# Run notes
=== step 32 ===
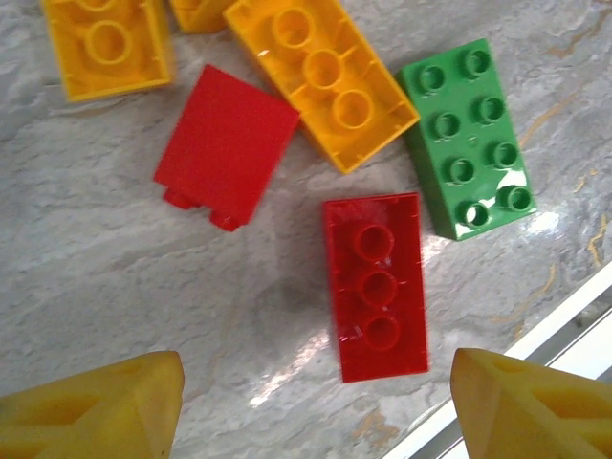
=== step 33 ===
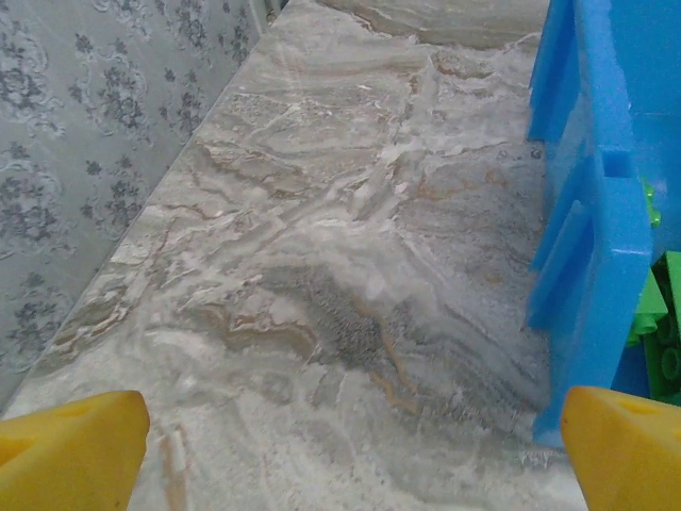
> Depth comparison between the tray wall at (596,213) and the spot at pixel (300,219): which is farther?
the spot at pixel (300,219)
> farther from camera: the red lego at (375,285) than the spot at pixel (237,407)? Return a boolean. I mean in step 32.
false
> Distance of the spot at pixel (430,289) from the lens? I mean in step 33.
approx. 23.4 centimetres
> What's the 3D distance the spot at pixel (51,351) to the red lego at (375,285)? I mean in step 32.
approx. 12.8 centimetres
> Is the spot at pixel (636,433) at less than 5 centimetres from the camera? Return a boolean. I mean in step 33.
false
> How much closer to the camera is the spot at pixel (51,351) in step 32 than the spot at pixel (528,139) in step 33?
13.7 centimetres
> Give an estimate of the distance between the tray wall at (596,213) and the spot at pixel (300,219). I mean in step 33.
approx. 18.3 centimetres
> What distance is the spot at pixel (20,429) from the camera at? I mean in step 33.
approx. 7.2 centimetres
